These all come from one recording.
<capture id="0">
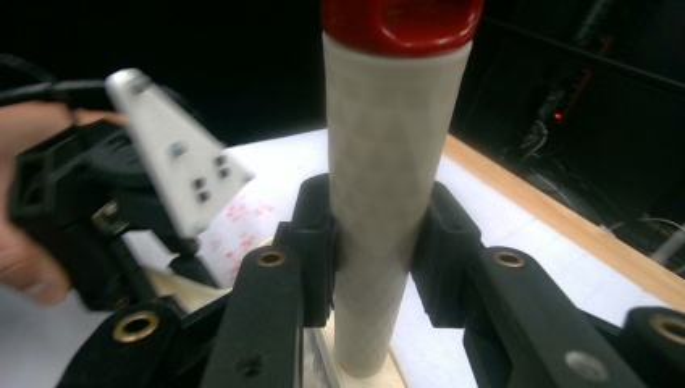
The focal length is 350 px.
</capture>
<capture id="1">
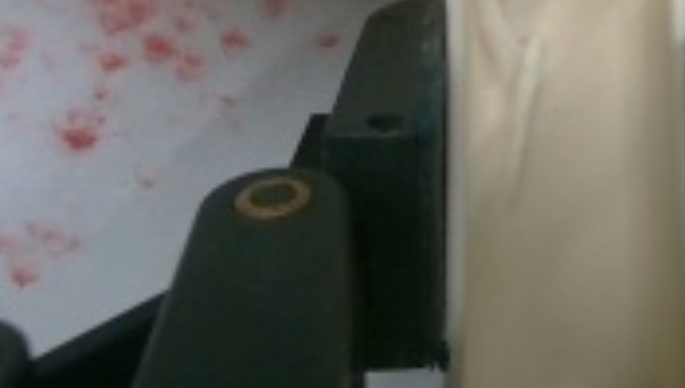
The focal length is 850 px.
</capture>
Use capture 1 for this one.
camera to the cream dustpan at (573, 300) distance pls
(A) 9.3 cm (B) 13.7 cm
(A) 9.3 cm
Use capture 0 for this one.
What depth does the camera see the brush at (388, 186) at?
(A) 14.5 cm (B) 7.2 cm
(B) 7.2 cm
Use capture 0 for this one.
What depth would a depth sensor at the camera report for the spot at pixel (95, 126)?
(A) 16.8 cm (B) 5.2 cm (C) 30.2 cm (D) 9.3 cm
(A) 16.8 cm
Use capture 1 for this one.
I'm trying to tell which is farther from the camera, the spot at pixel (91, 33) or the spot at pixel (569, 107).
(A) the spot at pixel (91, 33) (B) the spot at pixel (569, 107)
(A) the spot at pixel (91, 33)
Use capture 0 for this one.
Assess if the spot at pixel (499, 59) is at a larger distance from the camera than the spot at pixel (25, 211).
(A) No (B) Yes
(B) Yes
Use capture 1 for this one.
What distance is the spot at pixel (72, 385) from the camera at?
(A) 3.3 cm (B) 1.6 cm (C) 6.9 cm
(C) 6.9 cm
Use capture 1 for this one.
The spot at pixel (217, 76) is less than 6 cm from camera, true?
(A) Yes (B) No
(B) No
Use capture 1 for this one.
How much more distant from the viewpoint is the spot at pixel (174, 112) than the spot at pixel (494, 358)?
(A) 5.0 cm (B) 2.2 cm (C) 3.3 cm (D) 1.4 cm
(C) 3.3 cm
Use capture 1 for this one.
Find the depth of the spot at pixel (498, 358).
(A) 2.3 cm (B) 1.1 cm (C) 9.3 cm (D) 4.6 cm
(C) 9.3 cm
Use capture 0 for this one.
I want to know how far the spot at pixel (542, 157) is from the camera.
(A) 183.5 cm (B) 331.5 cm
(A) 183.5 cm
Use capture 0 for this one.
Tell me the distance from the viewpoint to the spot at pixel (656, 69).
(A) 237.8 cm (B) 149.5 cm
(B) 149.5 cm
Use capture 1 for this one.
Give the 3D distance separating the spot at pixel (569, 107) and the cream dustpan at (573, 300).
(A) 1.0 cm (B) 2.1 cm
(B) 2.1 cm
